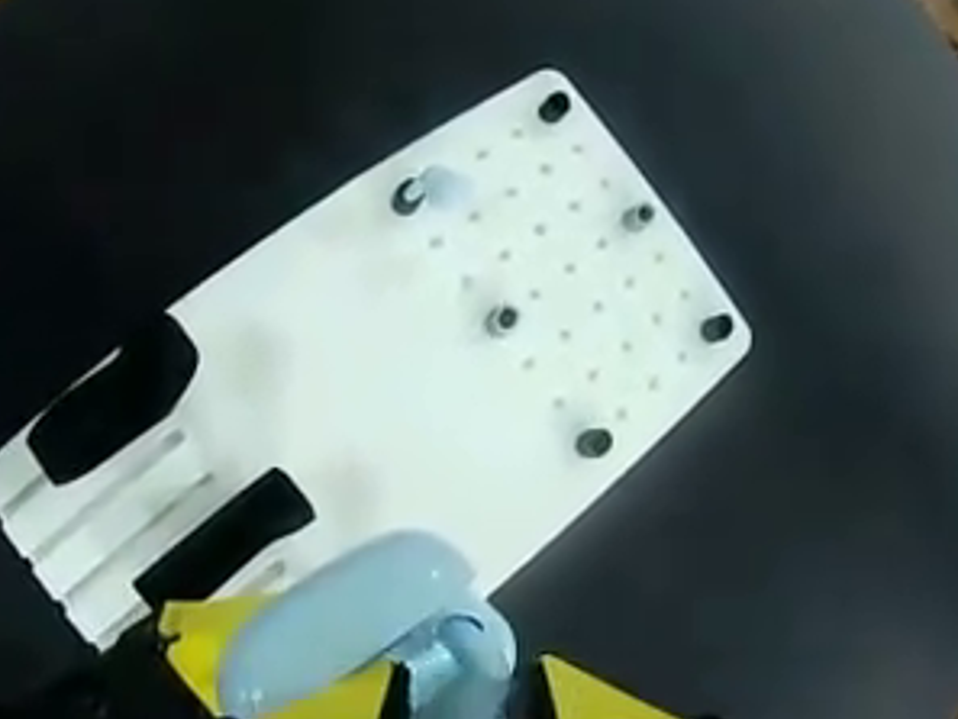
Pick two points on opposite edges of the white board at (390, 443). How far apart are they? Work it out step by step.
Real span ≈ 15.6 cm
Edges: (252, 251), (493, 586)
Span in the image = √((493 - 252)² + (586 - 251)²) = 413 px
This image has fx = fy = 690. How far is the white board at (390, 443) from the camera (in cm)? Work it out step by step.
Distance = focal length · real span / span in the image = 690 · 15.6 / 413 = 26.1 cm
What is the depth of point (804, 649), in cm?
31.2
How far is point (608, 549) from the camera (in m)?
0.278
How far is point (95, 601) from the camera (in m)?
0.210
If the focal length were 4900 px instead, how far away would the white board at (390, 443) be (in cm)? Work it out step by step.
Distance = focal length · real span / span in the image = 4900 · 15.6 / 413 = 185.1 cm
